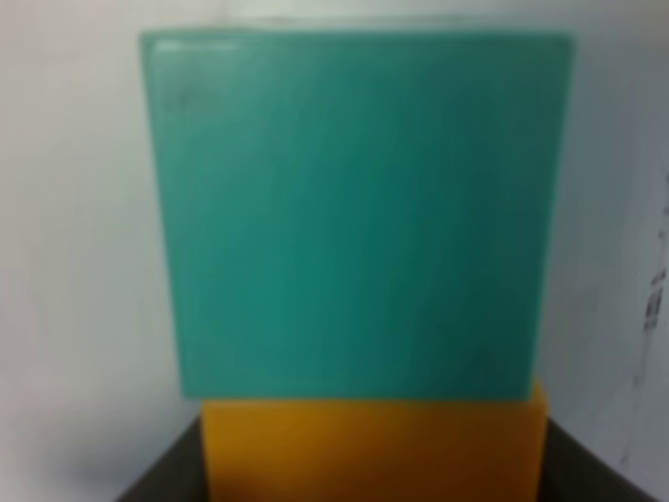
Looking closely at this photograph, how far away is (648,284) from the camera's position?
127mm

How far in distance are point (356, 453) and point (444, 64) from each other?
55 mm

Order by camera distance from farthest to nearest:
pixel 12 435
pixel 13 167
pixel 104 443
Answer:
pixel 12 435 → pixel 13 167 → pixel 104 443

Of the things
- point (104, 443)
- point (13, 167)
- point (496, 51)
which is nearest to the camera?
point (496, 51)

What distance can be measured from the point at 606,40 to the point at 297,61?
0.06 meters

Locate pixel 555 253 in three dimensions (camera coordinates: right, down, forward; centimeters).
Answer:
(4.3, 0.0, 12.5)

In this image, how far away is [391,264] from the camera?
0.08m

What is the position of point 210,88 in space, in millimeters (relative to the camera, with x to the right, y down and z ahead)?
(-15, -19, 75)

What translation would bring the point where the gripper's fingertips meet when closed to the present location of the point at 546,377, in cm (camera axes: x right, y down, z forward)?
(4.3, -0.3, 1.8)

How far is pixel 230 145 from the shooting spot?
7.7 cm

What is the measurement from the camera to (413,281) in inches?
3.27

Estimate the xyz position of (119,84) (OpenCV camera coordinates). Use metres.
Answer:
(-0.038, -0.029, 0.112)

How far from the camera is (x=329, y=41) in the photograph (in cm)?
7.2

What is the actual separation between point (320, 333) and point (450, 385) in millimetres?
20

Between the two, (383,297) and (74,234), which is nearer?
(383,297)

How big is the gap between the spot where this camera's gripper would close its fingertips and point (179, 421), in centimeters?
4.4

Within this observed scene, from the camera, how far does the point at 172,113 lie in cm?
7.6

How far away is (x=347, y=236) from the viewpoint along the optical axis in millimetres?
81

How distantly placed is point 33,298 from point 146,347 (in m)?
0.02

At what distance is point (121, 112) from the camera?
114mm

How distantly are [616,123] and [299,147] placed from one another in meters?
0.07

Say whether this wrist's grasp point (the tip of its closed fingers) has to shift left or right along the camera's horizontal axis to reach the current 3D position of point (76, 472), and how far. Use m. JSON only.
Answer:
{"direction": "left", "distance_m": 0.038}

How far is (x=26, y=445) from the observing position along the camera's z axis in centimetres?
14.0

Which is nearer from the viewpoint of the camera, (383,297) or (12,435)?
(383,297)

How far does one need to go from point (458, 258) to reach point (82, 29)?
7.4 centimetres

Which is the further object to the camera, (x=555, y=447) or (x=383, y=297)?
(x=555, y=447)
